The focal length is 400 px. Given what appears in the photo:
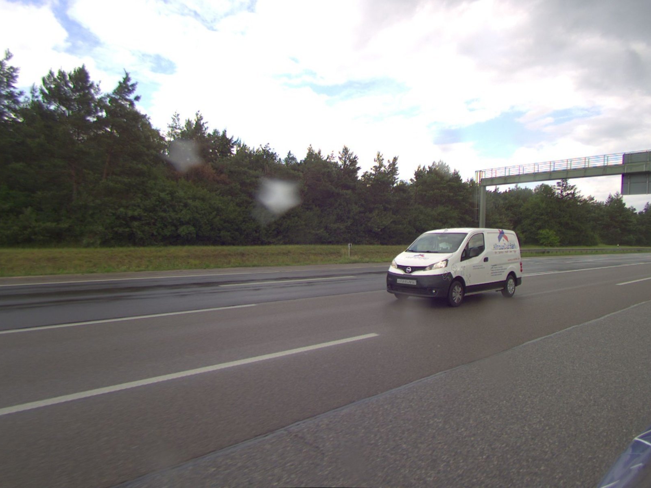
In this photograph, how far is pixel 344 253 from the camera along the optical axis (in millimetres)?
27201

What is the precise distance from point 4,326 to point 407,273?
7924 millimetres

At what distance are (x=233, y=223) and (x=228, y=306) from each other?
23.0 metres

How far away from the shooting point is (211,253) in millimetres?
25263

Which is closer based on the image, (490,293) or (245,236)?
(490,293)

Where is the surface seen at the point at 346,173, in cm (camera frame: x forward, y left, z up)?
(4677, -243, 795)

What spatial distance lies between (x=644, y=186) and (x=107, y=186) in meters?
41.6

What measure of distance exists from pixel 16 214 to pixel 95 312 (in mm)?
21502

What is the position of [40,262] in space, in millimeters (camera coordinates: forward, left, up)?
(19430, 13745, -849)

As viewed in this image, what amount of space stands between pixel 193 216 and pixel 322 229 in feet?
39.2

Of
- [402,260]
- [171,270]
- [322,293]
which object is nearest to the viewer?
[402,260]

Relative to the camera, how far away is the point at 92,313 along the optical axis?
793cm

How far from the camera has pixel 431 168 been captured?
54535 mm

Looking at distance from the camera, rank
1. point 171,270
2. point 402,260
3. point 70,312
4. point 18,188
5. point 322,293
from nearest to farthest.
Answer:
point 70,312, point 402,260, point 322,293, point 171,270, point 18,188

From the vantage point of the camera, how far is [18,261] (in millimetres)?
18979

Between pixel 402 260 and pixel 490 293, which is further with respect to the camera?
pixel 490 293

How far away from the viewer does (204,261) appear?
24.0 metres

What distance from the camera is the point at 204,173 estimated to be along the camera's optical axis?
3209cm

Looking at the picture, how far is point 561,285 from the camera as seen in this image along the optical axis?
1353cm

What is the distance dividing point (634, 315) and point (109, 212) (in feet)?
83.4

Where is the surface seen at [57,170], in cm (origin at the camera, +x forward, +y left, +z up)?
(2842, 1895, 503)

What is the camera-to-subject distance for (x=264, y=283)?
13432 mm

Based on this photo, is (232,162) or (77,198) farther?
(232,162)
